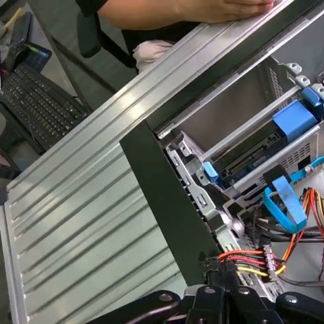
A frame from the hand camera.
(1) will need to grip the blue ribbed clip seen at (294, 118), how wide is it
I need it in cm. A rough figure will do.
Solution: I'd put it at 3 cm.
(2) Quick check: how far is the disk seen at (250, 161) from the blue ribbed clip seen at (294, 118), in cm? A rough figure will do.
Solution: 5 cm or so.
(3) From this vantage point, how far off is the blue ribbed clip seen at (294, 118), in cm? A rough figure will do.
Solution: 22 cm.
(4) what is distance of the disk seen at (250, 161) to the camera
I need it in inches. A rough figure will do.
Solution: Roughly 9 in from the viewpoint.
